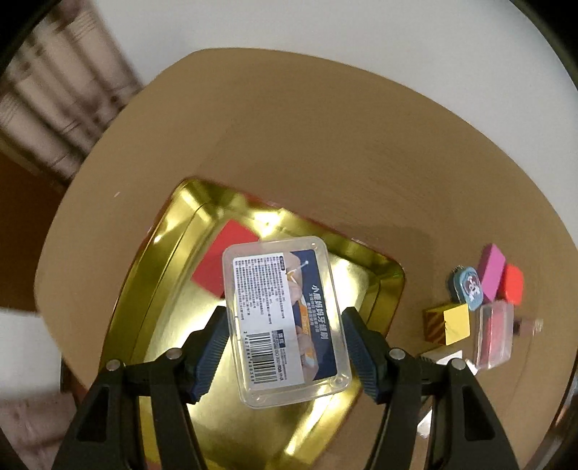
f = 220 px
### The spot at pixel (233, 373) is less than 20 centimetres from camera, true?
yes

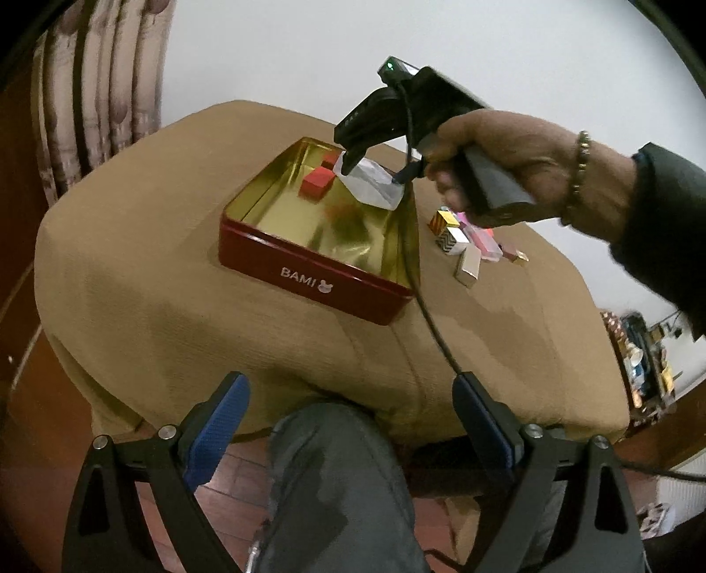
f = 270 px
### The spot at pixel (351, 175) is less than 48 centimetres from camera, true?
yes

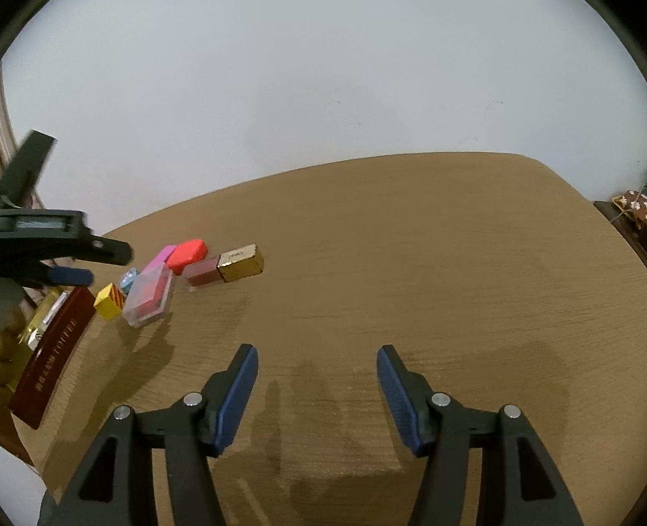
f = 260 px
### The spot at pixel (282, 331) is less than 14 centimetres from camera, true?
no

